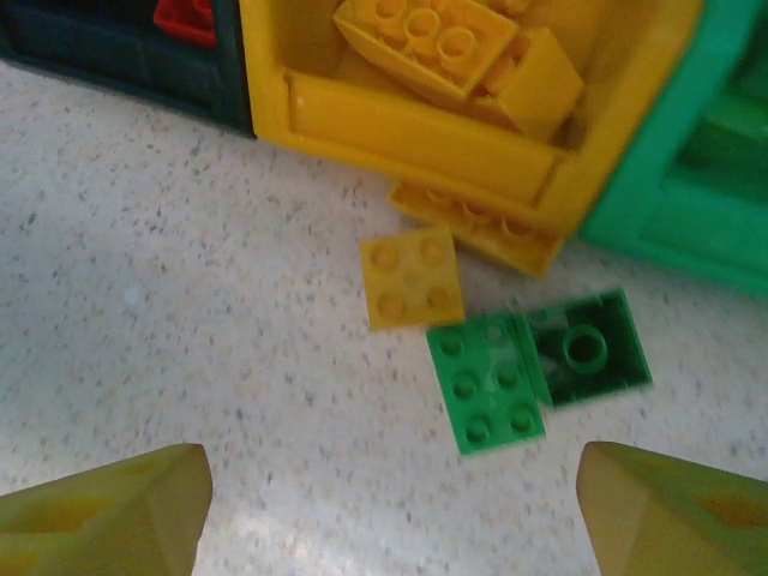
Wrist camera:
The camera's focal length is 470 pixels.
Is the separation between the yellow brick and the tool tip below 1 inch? nope
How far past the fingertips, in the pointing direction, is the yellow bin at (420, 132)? 3.7 inches
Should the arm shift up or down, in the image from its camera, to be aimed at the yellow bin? up
